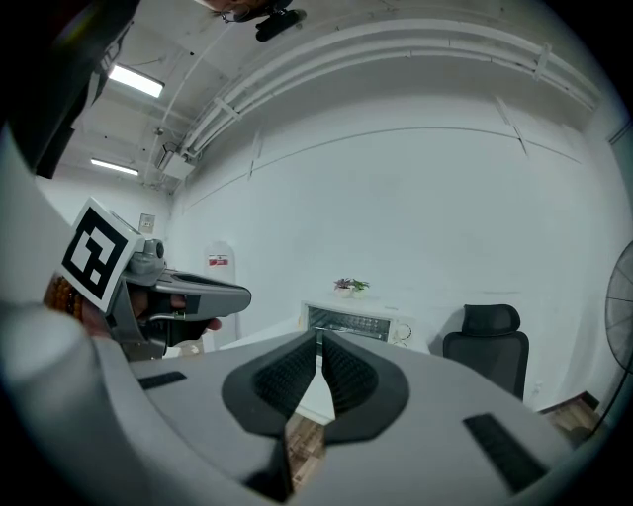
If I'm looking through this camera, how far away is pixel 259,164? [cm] 140.9 centimeters
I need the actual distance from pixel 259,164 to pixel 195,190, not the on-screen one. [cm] 198.6 centimeters
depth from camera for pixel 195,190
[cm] 226.8 centimeters
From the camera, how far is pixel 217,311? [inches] 5.0 inches
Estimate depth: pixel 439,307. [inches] 26.4 inches
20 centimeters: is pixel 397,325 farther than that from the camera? yep
